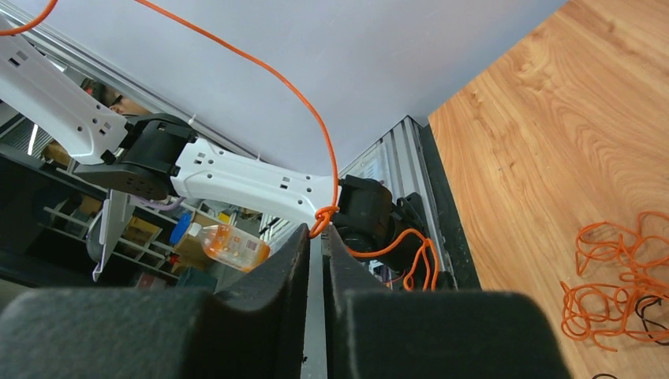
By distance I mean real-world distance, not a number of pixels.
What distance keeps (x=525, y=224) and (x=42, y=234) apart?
3614 mm

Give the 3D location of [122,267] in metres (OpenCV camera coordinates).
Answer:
(-1.985, 0.758, 3.202)

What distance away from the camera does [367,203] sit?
400 millimetres

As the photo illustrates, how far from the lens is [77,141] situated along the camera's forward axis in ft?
1.18

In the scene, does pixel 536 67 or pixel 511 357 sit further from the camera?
pixel 536 67

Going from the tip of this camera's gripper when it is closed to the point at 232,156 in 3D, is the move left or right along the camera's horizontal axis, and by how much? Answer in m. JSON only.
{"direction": "left", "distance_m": 0.112}

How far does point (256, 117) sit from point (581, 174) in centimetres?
55.8

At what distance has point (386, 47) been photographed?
0.59m

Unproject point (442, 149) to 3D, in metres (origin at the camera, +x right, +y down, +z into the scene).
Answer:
(0.180, -0.061, 0.548)

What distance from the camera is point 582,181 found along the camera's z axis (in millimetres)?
344

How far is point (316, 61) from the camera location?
0.61 m

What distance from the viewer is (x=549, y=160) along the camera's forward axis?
386 mm

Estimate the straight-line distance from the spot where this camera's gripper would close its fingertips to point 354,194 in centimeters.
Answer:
25.9

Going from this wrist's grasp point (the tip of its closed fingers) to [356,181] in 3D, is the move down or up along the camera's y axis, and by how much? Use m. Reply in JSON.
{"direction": "up", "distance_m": 0.026}

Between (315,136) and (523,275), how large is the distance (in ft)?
1.61

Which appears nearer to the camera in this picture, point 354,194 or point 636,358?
point 636,358

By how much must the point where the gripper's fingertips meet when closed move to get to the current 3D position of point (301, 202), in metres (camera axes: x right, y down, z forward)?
(-0.029, -0.002, 0.249)

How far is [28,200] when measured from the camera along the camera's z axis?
2.76 metres

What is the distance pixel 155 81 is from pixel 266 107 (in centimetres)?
21.4

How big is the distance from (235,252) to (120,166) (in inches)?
18.49

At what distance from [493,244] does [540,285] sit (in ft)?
0.24

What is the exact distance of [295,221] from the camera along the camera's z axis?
414 millimetres

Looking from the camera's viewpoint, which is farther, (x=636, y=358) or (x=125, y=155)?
(x=125, y=155)

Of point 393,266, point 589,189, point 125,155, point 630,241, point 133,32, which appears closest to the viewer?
point 630,241

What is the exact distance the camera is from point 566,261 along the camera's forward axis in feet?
1.05

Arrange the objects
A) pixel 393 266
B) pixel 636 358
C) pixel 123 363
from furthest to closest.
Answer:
pixel 393 266
pixel 636 358
pixel 123 363

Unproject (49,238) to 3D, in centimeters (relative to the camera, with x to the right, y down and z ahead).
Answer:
(-238.1, 42.6, 283.5)
